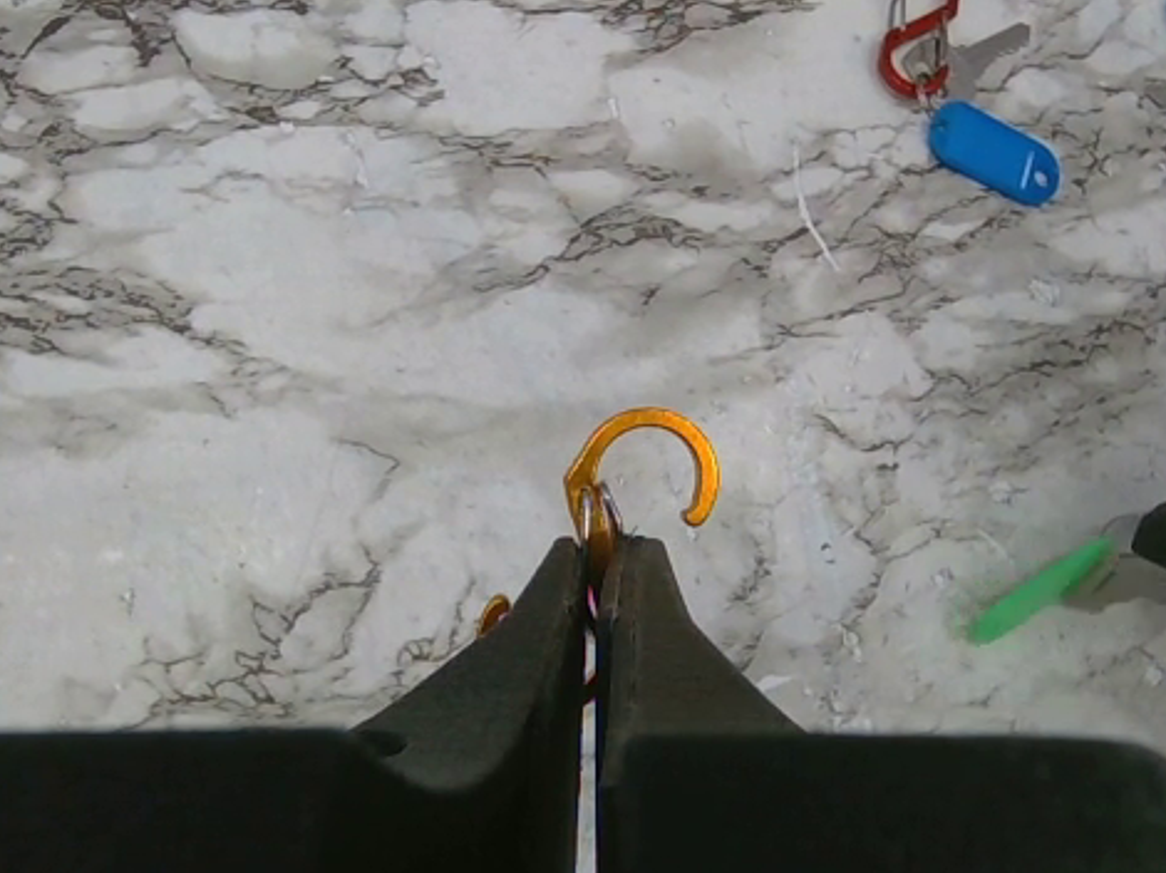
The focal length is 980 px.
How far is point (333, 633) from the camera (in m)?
0.235
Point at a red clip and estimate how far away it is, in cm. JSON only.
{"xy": [904, 31], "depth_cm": 30.7}
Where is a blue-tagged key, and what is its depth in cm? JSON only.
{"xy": [981, 147], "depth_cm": 30.8}
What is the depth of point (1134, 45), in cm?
33.9
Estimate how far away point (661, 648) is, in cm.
9.8
